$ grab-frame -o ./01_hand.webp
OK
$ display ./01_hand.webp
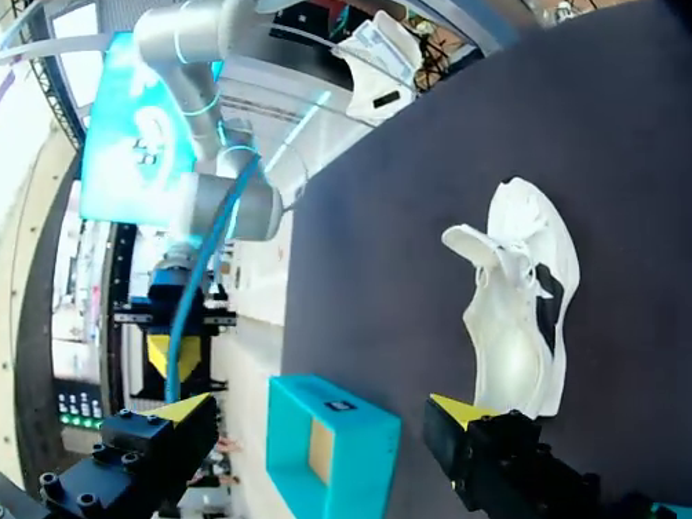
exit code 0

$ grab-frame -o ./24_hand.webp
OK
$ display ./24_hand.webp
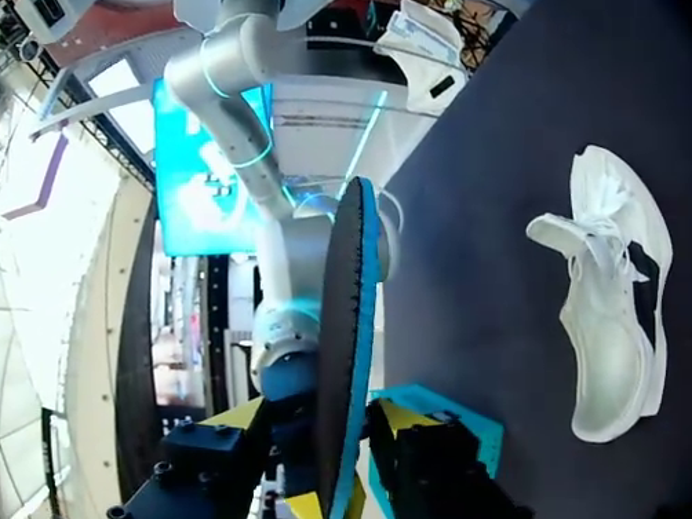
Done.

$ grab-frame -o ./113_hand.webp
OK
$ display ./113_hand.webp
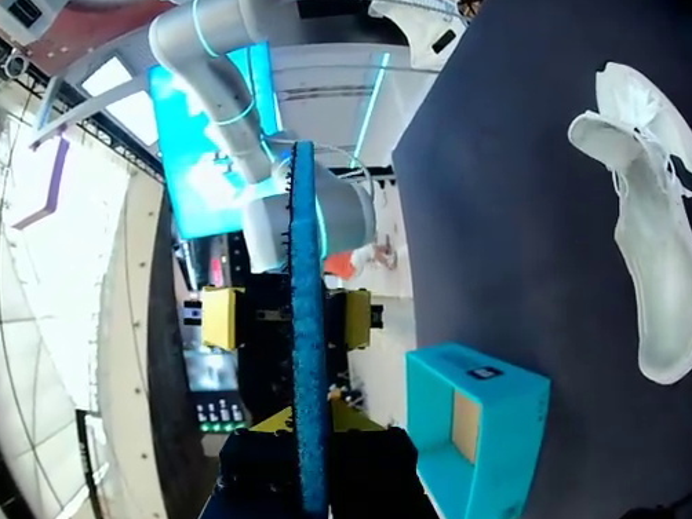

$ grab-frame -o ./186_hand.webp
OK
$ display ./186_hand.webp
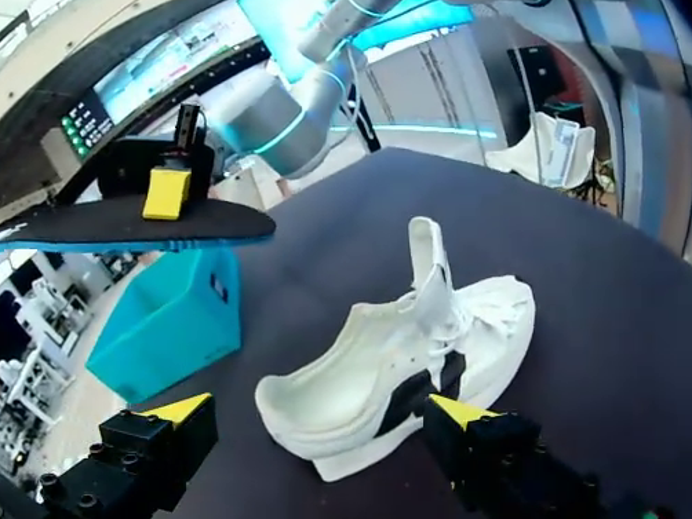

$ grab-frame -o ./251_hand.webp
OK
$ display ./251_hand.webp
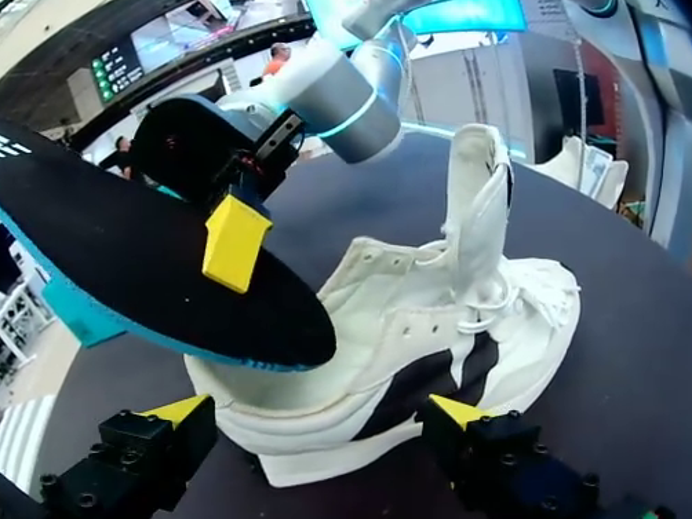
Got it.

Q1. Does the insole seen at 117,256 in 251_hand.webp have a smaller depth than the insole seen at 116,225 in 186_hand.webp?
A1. Yes

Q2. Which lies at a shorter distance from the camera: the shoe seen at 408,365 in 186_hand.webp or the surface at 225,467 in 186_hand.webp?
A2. The shoe seen at 408,365 in 186_hand.webp

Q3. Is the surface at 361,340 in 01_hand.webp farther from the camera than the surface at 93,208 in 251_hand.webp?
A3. Yes

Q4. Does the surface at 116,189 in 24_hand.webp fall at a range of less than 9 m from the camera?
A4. Yes

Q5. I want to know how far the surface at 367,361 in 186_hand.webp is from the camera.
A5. 0.254 m

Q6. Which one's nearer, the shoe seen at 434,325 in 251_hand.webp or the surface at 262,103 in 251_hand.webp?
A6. The shoe seen at 434,325 in 251_hand.webp

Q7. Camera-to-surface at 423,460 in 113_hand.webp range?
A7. 0.599 m

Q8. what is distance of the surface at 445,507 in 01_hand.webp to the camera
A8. 0.318 m

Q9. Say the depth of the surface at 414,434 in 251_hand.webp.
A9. 0.159 m

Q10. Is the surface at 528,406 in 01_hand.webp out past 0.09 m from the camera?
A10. Yes

